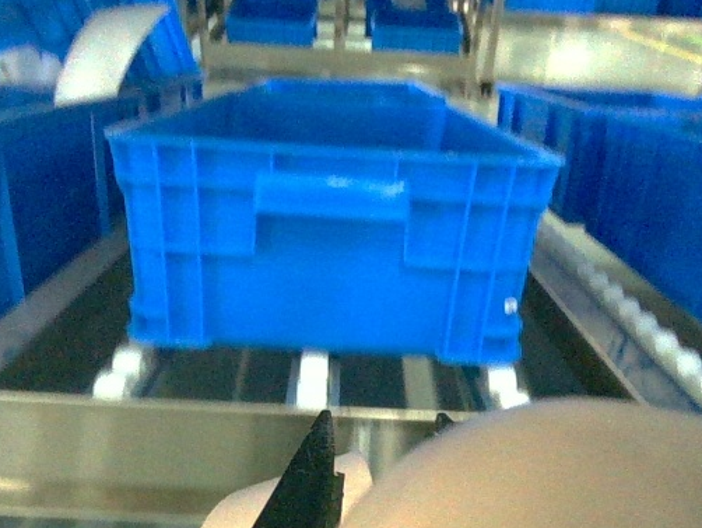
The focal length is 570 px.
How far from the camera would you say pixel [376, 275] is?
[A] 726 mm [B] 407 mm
B

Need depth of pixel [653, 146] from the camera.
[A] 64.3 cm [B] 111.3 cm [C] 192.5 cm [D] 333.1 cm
A

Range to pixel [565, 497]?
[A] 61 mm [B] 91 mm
A

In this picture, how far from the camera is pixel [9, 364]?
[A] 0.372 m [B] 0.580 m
A

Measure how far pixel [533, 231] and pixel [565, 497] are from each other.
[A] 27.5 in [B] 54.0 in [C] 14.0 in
C

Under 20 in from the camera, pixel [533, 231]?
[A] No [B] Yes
B

